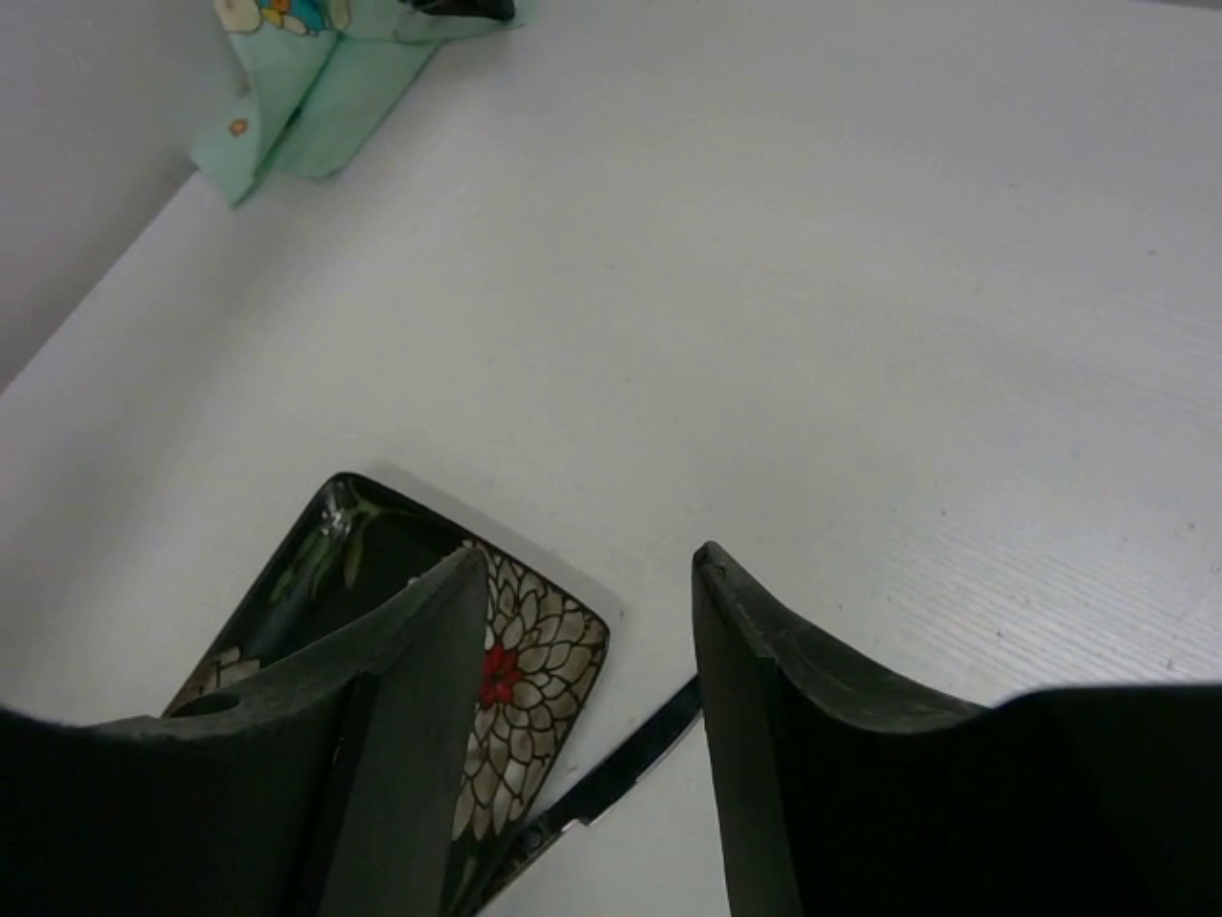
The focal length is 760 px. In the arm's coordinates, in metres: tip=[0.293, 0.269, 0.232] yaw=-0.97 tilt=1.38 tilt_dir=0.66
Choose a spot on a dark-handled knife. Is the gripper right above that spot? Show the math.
Dark-handled knife: pixel (659, 734)
Where the gripper would land: (740, 727)
Gap right in the image ≈ -0.036 m
Gap up in the image ≈ -0.001 m
Image right, in the arm's axes = (cos(yaw), sin(yaw)) = (cos(-0.97), sin(-0.97)) = (0.565, -0.825)
Image up, in the arm's axes = (-sin(yaw), cos(yaw)) = (0.825, 0.565)
Move = gap right * image right + gap up * image up = -0.036 * (0.565, -0.825) + (-0.001) * (0.825, 0.565) = (-0.021, 0.029) m
Target = tip + move = (0.293, 0.269) + (-0.021, 0.029) = (0.272, 0.298) m
Length of the move = sqrt((-0.021)^2 + 0.029^2) = 0.036 m
Lined up (within 0.02 m)? 0.036 >= 0.02, so no
